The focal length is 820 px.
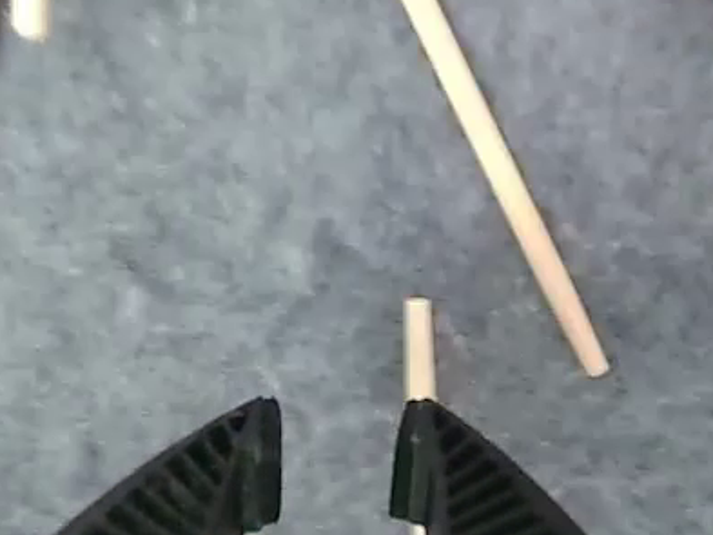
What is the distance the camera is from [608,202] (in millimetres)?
162

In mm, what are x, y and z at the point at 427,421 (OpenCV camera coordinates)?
(11, 24, 124)

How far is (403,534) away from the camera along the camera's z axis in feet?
0.560

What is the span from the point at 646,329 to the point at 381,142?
6.7 cm

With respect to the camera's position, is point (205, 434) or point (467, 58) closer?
point (205, 434)

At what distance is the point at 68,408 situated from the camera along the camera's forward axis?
0.160 meters

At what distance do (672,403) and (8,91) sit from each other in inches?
5.65

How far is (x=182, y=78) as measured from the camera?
150 mm

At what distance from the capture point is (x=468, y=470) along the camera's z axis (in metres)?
0.112

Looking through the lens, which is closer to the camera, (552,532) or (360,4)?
(552,532)

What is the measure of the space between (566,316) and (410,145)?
4.6 cm

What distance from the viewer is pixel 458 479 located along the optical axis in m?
0.110

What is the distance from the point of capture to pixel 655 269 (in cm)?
16.5

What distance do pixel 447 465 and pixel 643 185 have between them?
79mm

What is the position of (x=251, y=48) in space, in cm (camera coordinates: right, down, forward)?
(-1.9, -4.0, 15.0)

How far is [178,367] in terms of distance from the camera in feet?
0.525

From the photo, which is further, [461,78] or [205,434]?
[461,78]

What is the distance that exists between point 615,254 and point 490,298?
2.6 centimetres

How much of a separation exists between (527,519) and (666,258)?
0.272 feet

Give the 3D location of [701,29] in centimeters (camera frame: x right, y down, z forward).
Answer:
(6.5, -4.5, 15.8)

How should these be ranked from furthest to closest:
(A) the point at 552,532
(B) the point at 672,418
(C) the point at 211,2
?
(B) the point at 672,418 → (C) the point at 211,2 → (A) the point at 552,532

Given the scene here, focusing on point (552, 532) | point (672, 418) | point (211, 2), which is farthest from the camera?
point (672, 418)

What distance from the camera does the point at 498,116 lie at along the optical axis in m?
0.157
